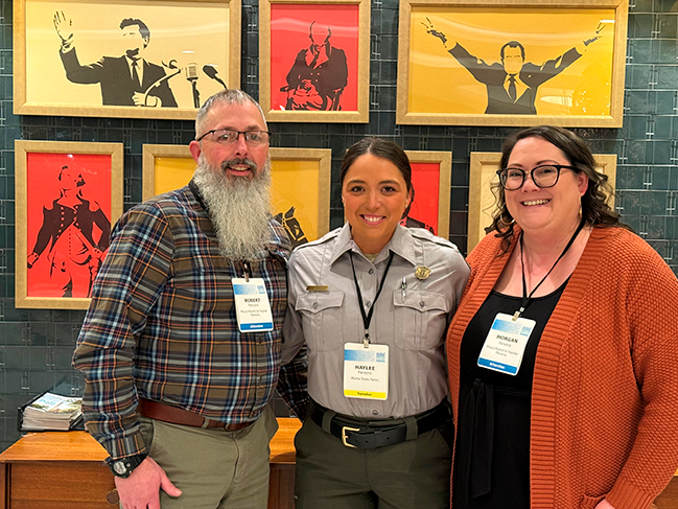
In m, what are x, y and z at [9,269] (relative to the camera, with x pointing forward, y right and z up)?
(2.73, -1.71, -0.08)

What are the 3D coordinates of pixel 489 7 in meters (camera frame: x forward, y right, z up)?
(2.62, 0.75, 1.23)

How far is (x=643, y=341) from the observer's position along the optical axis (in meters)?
1.48

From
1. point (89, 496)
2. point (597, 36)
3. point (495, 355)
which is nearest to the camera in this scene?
point (495, 355)

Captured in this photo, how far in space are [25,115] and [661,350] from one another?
295cm

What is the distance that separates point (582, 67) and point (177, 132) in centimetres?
207

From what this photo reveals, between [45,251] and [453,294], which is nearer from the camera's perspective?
[453,294]

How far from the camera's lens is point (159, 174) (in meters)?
2.69

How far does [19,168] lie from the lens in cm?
268

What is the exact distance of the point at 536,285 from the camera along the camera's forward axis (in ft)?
5.52

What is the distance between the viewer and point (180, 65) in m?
2.64

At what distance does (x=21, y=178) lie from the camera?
106 inches

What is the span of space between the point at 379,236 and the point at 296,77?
122cm

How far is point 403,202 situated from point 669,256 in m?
1.69

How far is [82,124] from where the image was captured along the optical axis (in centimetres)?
269

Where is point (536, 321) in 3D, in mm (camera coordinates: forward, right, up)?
(1607, 603, -204)

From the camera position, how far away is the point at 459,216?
2.71m

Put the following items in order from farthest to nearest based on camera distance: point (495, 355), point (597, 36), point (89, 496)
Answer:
point (597, 36)
point (89, 496)
point (495, 355)

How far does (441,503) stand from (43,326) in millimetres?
2167

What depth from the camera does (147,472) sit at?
1627 mm

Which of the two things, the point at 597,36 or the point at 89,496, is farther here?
the point at 597,36

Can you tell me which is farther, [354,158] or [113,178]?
[113,178]

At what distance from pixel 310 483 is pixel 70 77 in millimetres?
2249
